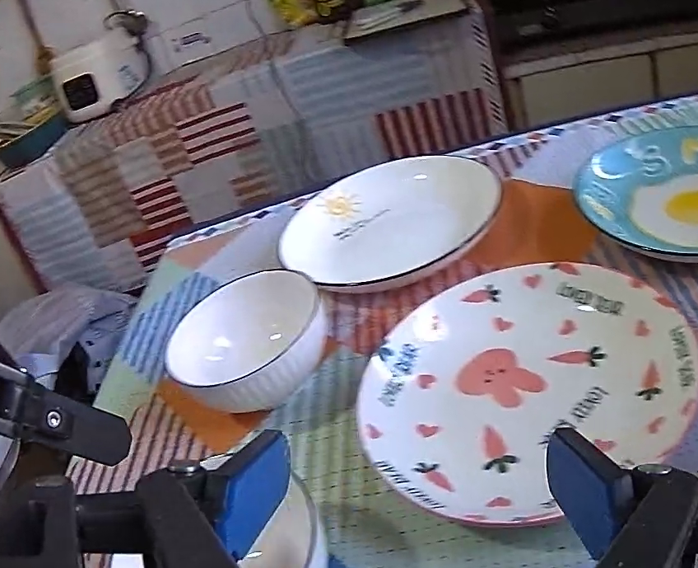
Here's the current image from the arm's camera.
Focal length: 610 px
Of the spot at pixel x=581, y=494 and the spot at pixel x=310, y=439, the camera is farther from the spot at pixel x=310, y=439.
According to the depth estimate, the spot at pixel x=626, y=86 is 4.1ft from the camera.
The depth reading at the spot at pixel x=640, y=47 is 4.0ft.
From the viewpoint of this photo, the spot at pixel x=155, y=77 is 5.7ft away.
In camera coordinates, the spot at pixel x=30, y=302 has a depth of 5.1ft.
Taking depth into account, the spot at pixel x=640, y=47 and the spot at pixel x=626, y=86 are 0.3ft apart.
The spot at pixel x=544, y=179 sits 1.8ft from the camera.
